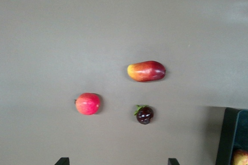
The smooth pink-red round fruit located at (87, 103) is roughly 0.082 meters across.
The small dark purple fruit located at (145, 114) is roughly 0.050 meters across.
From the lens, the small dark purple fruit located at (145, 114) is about 0.539 meters away.
